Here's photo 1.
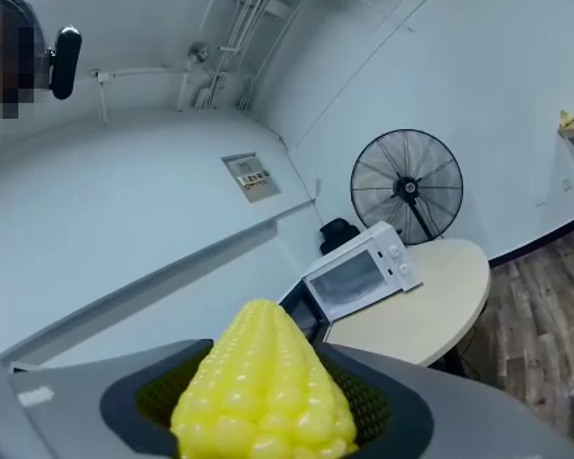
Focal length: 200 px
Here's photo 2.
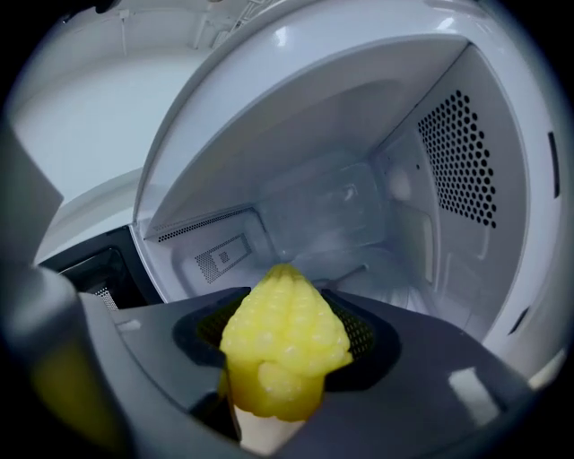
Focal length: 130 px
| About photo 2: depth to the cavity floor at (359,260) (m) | 0.2 |
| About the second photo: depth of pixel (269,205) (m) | 0.4 |
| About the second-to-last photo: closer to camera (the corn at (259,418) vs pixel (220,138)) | corn at (259,418) |
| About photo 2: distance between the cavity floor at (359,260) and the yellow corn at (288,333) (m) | 0.2 |
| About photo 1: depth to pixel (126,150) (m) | 1.3 |
